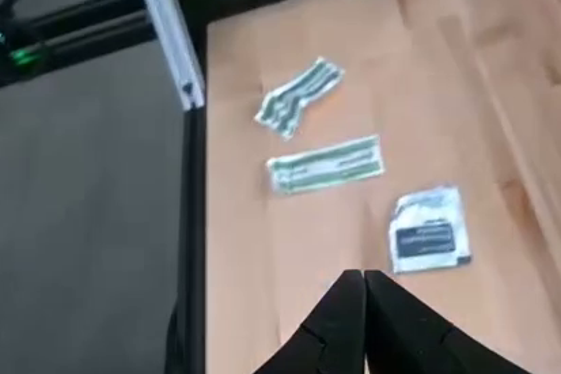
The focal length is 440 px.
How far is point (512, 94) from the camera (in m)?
0.324
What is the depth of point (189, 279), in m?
0.317
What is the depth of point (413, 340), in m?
0.069
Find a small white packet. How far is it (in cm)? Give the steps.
Pixel: (428, 233)
Endpoints: (389, 235), (463, 224)
Size in pixels = √((463 − 389)² + (235 − 224)²) = 75 px
Physical size ≈ 4.8 cm
Depth = focal length × physical size / size in pixels = 440 × 4.8 / 75 = 28.2 cm
